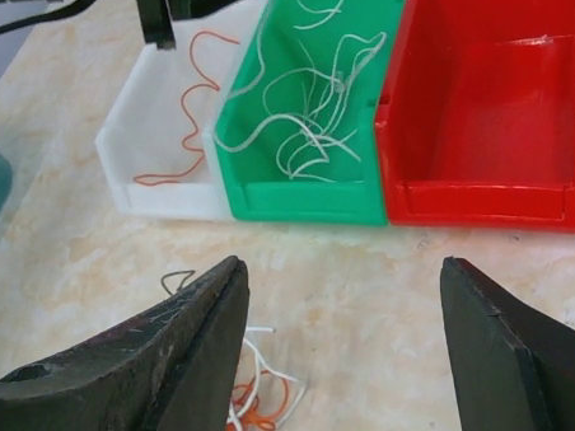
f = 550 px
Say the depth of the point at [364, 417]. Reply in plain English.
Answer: The depth of the point at [364, 417] is 12.7 inches.
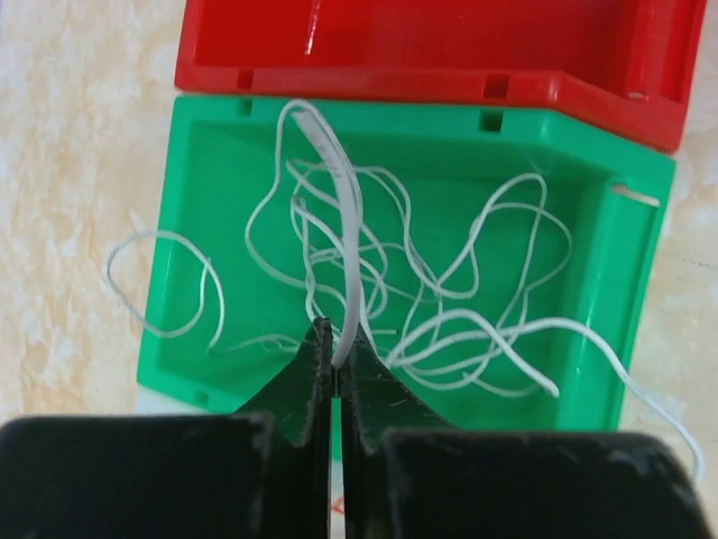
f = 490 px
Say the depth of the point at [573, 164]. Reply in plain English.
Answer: The depth of the point at [573, 164] is 6.0 inches.
